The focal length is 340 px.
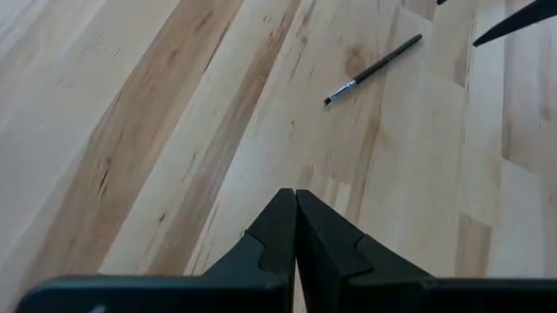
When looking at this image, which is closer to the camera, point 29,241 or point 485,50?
point 29,241

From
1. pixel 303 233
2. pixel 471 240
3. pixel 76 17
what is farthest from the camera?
pixel 471 240

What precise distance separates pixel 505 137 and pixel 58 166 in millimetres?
359

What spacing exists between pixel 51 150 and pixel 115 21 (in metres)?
0.103

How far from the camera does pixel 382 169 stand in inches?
10.40

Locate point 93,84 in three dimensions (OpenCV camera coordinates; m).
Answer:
(-0.121, -0.047, 0.218)

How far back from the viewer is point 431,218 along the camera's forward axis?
0.858 ft

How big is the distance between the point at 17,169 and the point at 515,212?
1.180 ft

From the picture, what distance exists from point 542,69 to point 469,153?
6.71 inches

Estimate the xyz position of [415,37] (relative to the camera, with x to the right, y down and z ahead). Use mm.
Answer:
(130, -113, 327)

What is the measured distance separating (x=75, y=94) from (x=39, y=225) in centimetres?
8.3

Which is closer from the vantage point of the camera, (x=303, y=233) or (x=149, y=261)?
(x=303, y=233)

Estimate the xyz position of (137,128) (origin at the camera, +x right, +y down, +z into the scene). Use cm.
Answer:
(-9.1, -1.8, 21.7)

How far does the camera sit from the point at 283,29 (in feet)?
0.935

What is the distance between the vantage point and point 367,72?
29.3cm

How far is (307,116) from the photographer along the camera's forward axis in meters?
0.261

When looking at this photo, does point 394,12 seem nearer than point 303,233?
No

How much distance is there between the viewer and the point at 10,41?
21.1 centimetres

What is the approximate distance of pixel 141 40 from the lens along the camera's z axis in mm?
240

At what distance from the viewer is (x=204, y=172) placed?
22.1 centimetres

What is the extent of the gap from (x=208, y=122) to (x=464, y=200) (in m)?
0.209

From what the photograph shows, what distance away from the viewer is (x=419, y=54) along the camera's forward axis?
1.063ft

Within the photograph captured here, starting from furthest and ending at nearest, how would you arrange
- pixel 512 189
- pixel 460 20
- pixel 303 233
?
1. pixel 460 20
2. pixel 512 189
3. pixel 303 233
